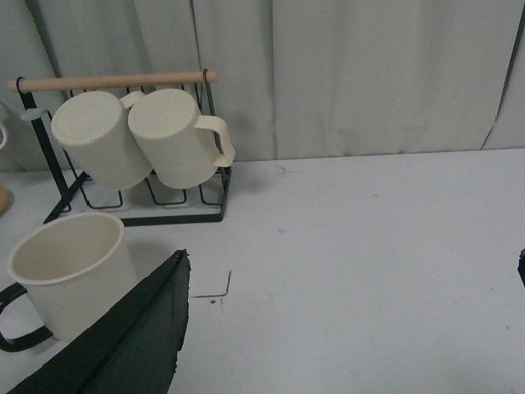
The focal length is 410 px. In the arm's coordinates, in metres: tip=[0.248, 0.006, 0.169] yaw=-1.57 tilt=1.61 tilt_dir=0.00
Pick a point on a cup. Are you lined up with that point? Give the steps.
Cup: at (168, 125)
Spot straight below the gripper: below the image
Gap right in the image: about -0.154 m
Gap up in the image: about 0.312 m
Image right, in the arm's axes = (cos(yaw), sin(yaw)) = (cos(-1.57), sin(-1.57)) = (0.001, -1.000)
Image up, in the arm's axes = (-sin(yaw), cos(yaw)) = (1.000, 0.001)
Move = gap right * image right + gap up * image up = -0.154 * (0.001, -1.000) + 0.312 * (1.000, 0.001) = (0.312, 0.154) m
Target = tip + move = (0.248, 0.006) + (0.312, 0.154) = (0.560, 0.160) m
Distance to move = sqrt(0.312^2 + 0.154^2) = 0.348 m
Lined up (within 0.02 m)? 0.348 >= 0.02, so no
